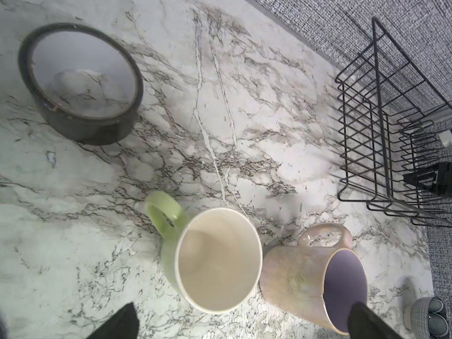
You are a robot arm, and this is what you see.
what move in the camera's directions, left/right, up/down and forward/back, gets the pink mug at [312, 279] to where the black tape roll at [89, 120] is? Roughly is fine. left by 21 cm, up by 15 cm, back by 4 cm
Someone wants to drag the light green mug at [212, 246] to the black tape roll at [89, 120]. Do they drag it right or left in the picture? left
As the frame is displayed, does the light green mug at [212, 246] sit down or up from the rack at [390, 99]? down
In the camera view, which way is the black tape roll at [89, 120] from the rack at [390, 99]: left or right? left
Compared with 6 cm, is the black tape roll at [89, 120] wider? yes
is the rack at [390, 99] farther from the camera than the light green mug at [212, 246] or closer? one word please farther
